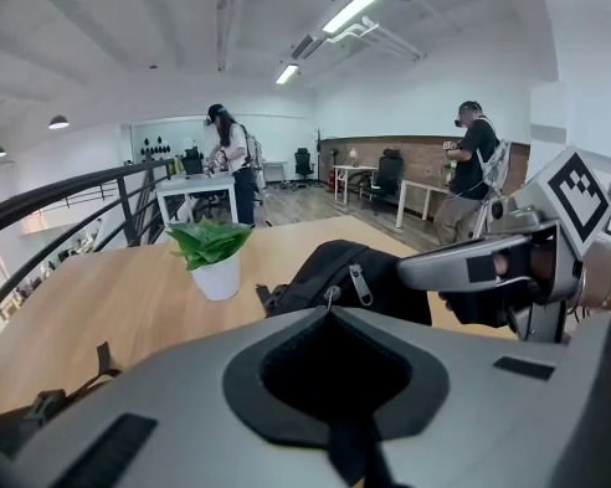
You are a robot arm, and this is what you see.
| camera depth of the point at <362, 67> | 2.8 metres |
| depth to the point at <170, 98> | 3.7 metres |
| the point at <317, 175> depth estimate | 5.5 metres |
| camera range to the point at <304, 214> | 3.1 metres |
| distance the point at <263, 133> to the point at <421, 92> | 4.2 metres |
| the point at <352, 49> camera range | 2.4 metres |
